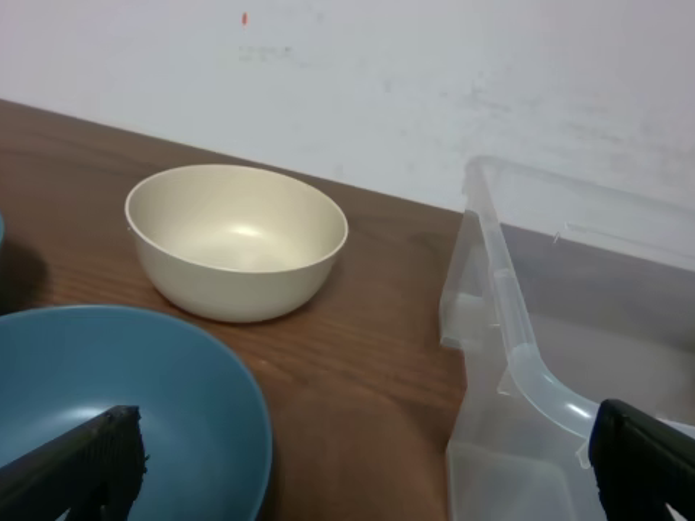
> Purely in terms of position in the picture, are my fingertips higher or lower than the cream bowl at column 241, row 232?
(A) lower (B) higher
A
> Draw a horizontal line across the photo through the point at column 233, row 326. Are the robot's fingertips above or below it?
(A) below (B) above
A
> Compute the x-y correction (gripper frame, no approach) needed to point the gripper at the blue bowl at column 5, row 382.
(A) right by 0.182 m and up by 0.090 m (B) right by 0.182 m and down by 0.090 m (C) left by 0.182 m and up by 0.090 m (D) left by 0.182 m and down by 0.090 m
D
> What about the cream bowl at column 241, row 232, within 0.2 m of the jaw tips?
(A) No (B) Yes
A
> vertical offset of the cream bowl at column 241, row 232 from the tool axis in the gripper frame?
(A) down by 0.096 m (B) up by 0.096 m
A
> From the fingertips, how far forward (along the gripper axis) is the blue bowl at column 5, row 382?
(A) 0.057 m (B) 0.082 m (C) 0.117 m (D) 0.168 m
C
